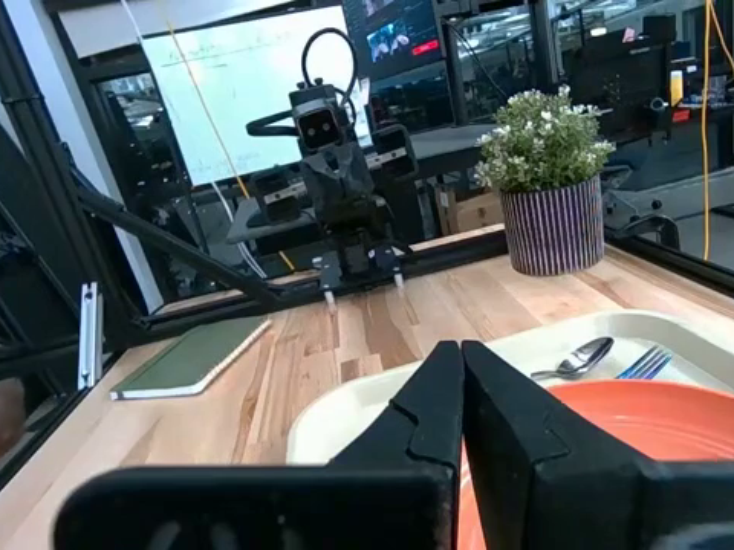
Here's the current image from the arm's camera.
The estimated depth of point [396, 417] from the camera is 0.070 m.
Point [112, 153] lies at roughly 4.042 m from the camera.
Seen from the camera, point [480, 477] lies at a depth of 0.083 m.
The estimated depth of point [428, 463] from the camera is 0.057 m.
